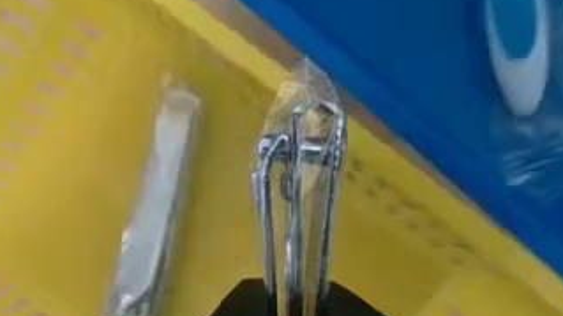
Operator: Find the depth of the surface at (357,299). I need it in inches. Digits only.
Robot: 3.8
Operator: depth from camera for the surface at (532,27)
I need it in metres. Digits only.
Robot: 0.150
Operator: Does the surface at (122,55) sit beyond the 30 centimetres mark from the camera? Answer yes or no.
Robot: no
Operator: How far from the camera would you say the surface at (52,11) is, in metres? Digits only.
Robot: 0.146
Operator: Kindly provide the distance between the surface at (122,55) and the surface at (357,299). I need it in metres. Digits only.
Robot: 0.111
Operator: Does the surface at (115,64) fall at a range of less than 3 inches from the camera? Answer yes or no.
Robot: no
